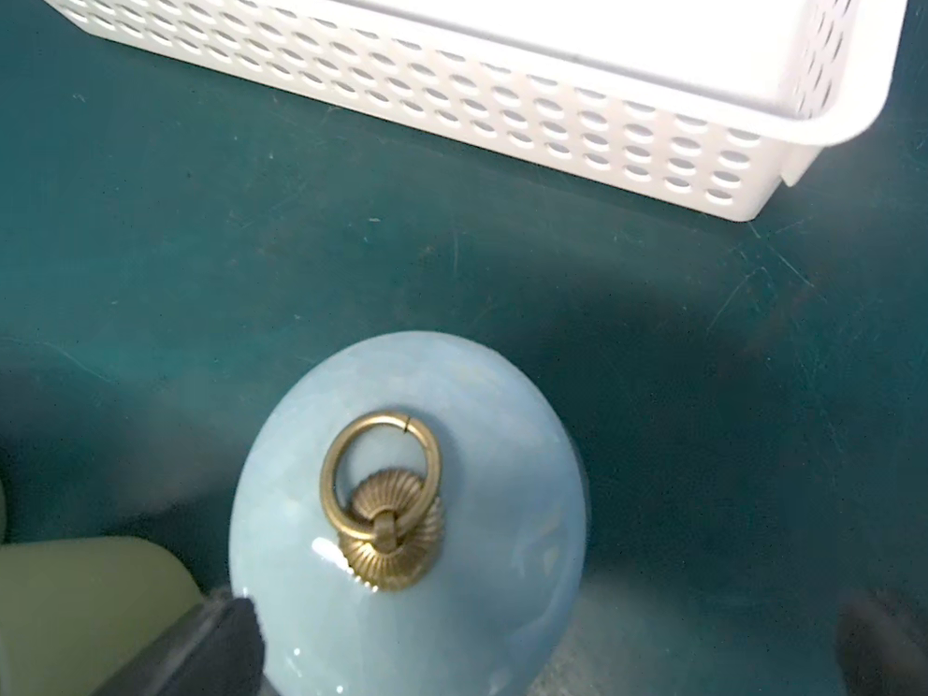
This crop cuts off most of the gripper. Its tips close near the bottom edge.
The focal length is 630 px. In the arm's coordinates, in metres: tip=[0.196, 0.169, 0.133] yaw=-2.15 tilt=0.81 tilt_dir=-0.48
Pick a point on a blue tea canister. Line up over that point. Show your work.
Blue tea canister: pixel (410, 511)
Going straight down, the gripper lands at: (563, 604)
Error right in the image: about -0.030 m
Error up in the image: about 0.017 m
Image right, in the arm's axes = (cos(yaw), sin(yaw)) = (cos(-2.15), sin(-2.15)) = (-0.547, -0.837)
Image up, in the arm's axes = (-sin(yaw), cos(yaw)) = (0.837, -0.547)
Move = error right * image right + error up * image up = -0.030 * (-0.547, -0.837) + 0.017 * (0.837, -0.547) = (0.031, 0.016) m
New position = tip + move = (0.196, 0.169) + (0.031, 0.016) = (0.227, 0.185) m
Distance to move = sqrt(0.031^2 + 0.016^2) = 0.035 m
Lined up already (within 0.02 m)? 0.035 >= 0.02, so no
